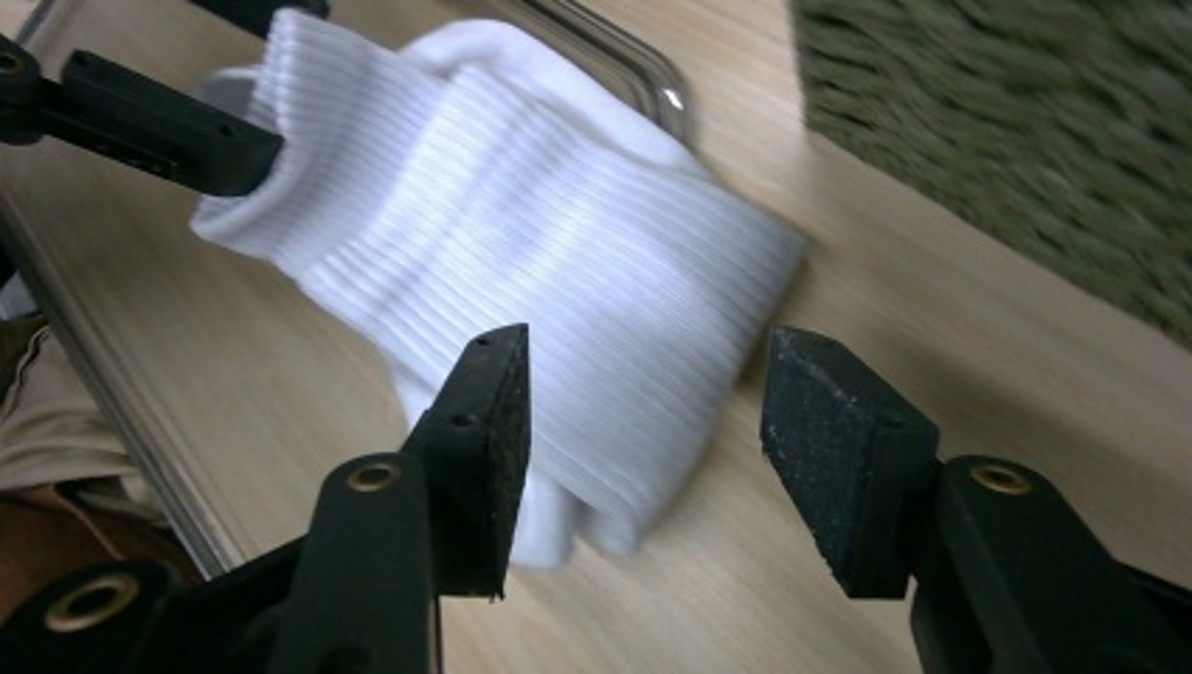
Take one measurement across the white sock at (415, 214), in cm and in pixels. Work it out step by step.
Real size: about 13.7 cm
Edges: (254, 91), (706, 435)
Size in pixels = sqrt((706 - 254)^2 + (435 - 91)^2) = 568 px
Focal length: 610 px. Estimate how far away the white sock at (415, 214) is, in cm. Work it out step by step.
Distance = focal length * real size / size in pixels = 610 * 13.7 / 568 = 14.7 cm
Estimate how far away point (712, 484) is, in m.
0.145
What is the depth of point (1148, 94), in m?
0.074
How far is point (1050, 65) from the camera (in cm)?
8.1
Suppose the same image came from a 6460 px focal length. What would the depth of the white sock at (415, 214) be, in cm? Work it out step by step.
Distance = focal length * real size / size in pixels = 6460 * 13.7 / 568 = 155.8 cm
